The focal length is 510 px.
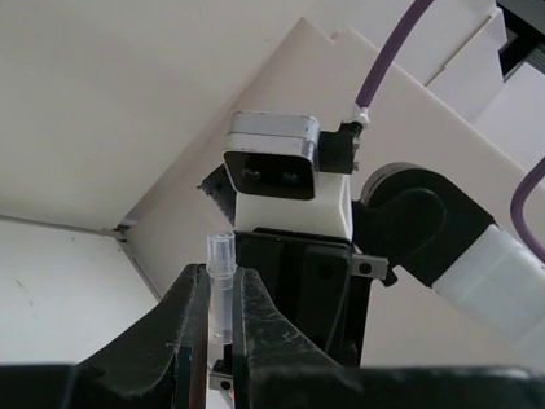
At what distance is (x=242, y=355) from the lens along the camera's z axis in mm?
81

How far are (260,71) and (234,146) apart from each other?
69.2 centimetres

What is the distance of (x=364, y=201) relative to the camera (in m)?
0.31

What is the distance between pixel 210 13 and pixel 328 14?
0.27 m

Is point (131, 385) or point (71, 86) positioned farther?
point (71, 86)

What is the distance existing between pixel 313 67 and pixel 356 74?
2.93 inches

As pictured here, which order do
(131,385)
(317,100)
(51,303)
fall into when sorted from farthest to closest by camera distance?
1. (317,100)
2. (51,303)
3. (131,385)

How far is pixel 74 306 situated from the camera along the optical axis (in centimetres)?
66.1

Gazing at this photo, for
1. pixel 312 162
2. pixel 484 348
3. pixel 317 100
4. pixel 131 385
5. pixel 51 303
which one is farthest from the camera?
pixel 317 100

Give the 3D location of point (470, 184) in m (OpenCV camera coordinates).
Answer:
(0.276, -0.028, 0.725)

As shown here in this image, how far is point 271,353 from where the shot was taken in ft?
0.27

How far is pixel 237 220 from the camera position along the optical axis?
25.9 centimetres

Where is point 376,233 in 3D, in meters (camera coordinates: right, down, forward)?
(0.060, 0.017, 0.300)

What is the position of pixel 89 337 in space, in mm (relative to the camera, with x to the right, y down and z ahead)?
(-236, 172, 637)

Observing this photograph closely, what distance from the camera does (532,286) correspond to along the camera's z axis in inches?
12.08

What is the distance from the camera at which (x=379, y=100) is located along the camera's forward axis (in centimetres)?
79.7

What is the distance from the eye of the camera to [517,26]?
3.82 m

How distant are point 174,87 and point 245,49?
132 millimetres

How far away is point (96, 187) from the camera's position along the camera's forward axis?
0.80 m

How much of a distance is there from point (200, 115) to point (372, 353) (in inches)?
18.52

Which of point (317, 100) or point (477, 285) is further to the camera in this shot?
point (317, 100)

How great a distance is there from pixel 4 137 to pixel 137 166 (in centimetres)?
24.3

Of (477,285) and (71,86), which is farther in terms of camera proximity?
(71,86)
